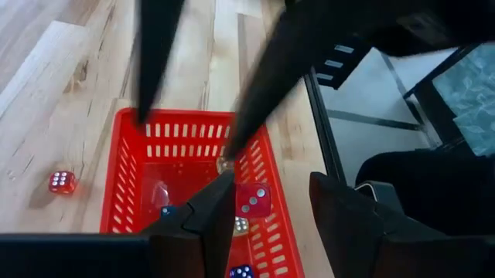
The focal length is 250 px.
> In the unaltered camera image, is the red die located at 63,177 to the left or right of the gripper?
left
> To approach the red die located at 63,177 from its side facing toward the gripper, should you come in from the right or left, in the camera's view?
right
